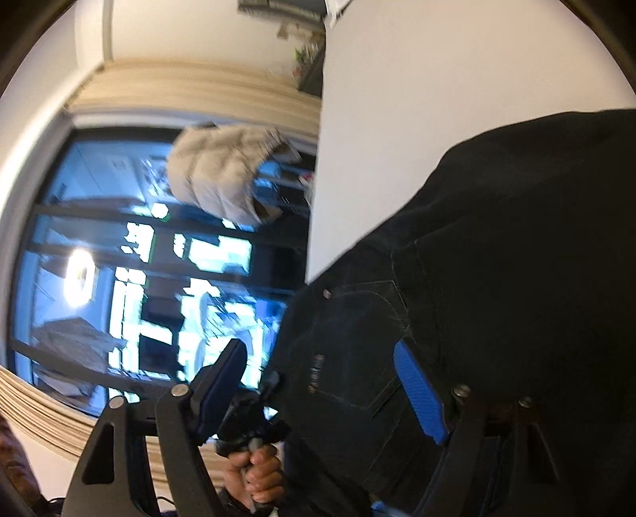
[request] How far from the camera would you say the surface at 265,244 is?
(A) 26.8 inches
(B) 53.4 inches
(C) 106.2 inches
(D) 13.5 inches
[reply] B
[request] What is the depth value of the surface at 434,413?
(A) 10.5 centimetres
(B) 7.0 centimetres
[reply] B
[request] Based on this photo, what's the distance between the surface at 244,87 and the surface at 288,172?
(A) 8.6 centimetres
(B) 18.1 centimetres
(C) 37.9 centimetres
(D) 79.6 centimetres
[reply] D
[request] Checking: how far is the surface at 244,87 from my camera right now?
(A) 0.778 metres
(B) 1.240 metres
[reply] B
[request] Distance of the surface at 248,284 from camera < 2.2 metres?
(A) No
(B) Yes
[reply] B
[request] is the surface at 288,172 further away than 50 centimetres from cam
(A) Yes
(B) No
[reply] A
